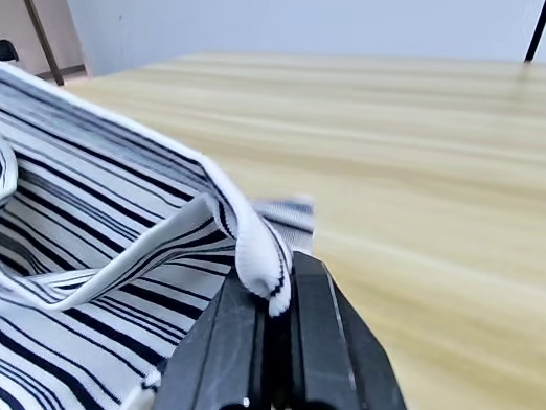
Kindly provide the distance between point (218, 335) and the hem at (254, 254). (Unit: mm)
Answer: approx. 18 millimeters
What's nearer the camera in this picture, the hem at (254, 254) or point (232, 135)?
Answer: the hem at (254, 254)
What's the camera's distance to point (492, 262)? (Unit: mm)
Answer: approx. 199 millimeters
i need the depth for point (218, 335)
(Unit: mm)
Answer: approx. 59 millimeters
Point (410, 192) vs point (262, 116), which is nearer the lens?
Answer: point (410, 192)
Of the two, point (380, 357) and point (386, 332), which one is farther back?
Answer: point (386, 332)
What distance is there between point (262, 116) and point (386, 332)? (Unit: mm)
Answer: approx. 394 millimeters
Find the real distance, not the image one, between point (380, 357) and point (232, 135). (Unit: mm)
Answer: approx. 403 millimeters
